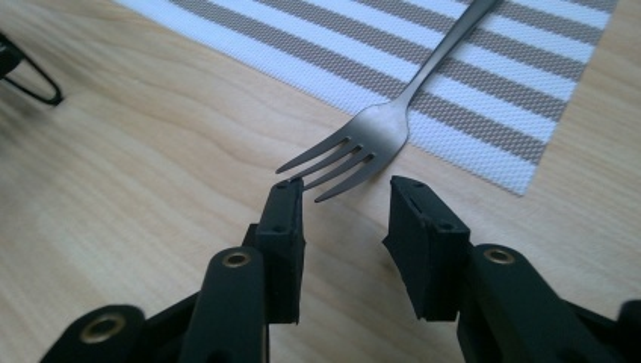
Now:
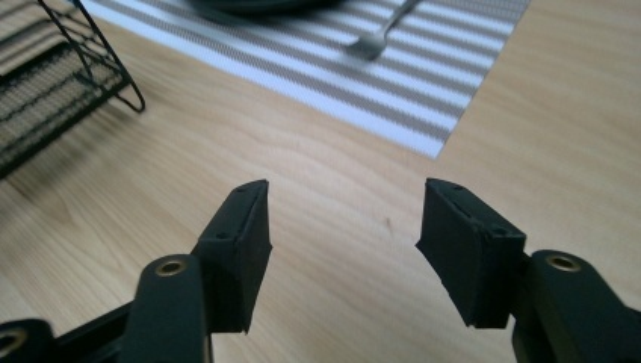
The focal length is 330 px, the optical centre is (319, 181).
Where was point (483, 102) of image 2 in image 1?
[594, 92]
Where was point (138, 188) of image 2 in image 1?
[44, 237]
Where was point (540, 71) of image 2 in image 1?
out of view
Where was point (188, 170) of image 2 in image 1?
[123, 206]
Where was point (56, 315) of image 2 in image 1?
out of view
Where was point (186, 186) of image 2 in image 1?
[120, 236]
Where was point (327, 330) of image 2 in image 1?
out of view
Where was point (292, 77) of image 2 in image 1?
[287, 47]
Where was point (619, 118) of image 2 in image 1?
out of view
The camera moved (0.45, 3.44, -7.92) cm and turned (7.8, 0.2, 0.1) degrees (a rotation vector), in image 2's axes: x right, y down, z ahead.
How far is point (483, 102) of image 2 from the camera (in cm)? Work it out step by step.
Same point in image 1: (594, 92)
Lens distortion: small
With the camera's turn undone = (594, 92) rotated by (-7.8, -0.2, -0.1) degrees = (585, 138)
Disparity in x = 585 - 483 = 102 px
Pixels from centre = 585 - 319 = 266 px
Depth = (focal length * move right - pixels from centre * move ahead) / disparity = (330 * 0.45 - 266 * (-7.92)) / 102 = (148.5 - (-2106.72)) / 102 = 2255.22 / 102 = 22.1 cm
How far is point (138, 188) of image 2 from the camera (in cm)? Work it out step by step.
Same point in image 1: (44, 237)
Lens distortion: small
With the camera's turn undone = (44, 237) rotated by (-7.8, -0.2, -0.1) degrees = (33, 285)
Disparity in x = 33 - 138 = -105 px
Pixels from centre = 33 - 319 = -286 px
Depth = (focal length * move right - pixels from centre * move ahead) / disparity = (330 * 0.45 - (-286) * (-7.92)) / (-105) = (148.5 - 2265.12) / (-105) = -2116.62 / (-105) = 20.2 cm
